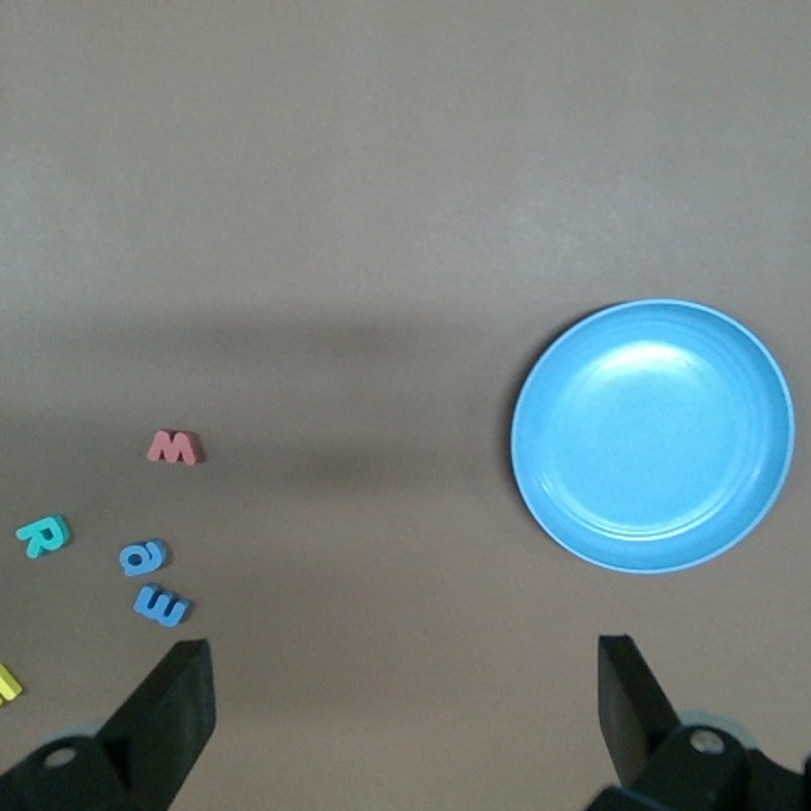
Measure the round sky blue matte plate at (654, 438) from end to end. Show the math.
Actual size ≈ 19.7 cm
Edges: (512, 435), (793, 435)
Apparent size = 793 - 512 = 281 px
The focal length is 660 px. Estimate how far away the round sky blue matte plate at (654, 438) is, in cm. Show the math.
Distance = focal length × actual size / apparent size = 660 × 19.7 / 281 = 46.3 cm
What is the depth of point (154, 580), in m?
0.513
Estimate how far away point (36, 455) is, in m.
0.495
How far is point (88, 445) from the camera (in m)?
0.493
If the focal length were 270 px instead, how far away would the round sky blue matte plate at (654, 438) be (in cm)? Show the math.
Distance = focal length × actual size / apparent size = 270 × 19.7 / 281 = 18.9 cm
